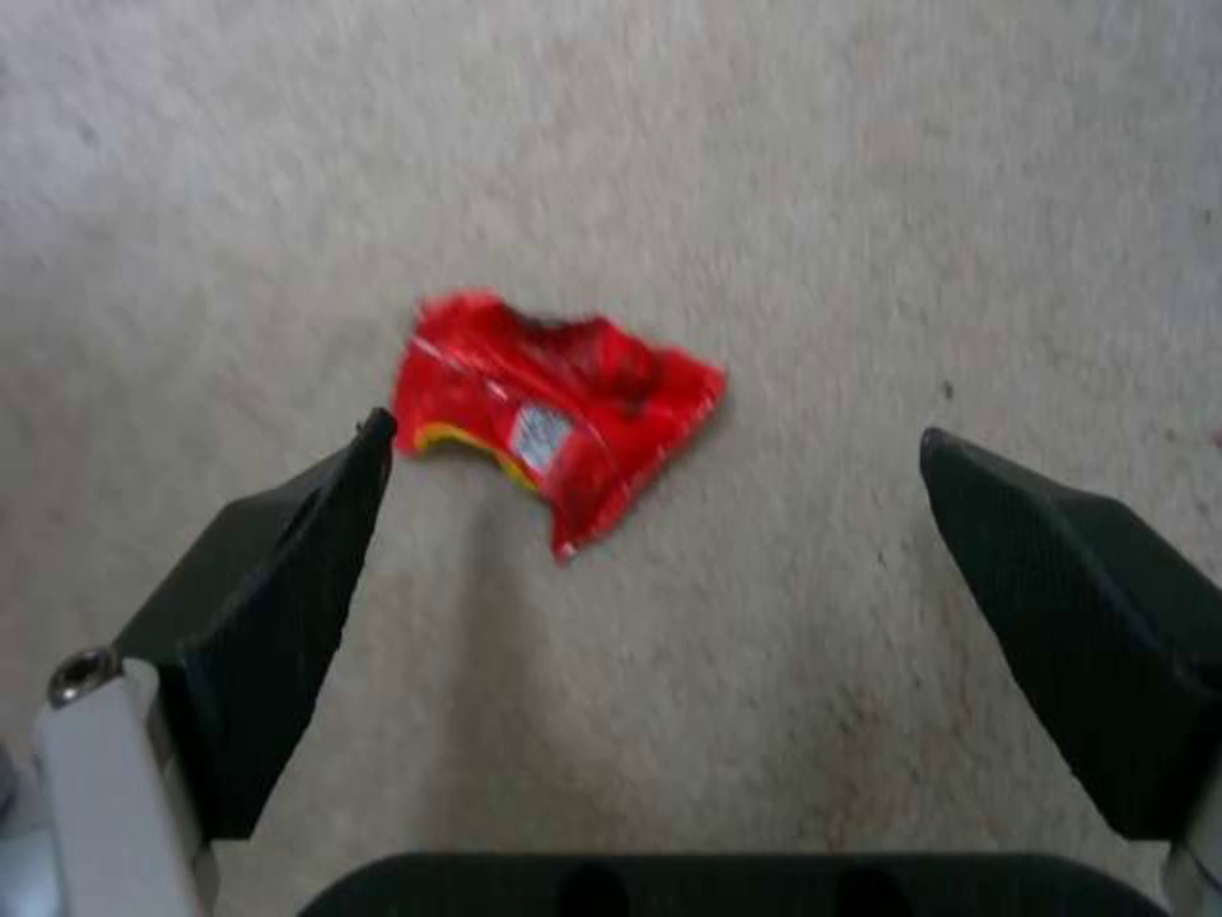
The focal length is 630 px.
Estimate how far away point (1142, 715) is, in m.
0.074
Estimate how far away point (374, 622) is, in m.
0.152
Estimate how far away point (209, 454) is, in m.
0.164
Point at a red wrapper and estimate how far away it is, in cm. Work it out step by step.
Location: (583, 409)
Edge pixels: (420, 313), (655, 475)
Size in pixels = √((655 − 420)² + (475 − 313)²) = 285 px
Actual size ≈ 6.8 cm
Distance = focal length × actual size ÷ size in pixels = 630 × 6.8 ÷ 285 = 15.0 cm
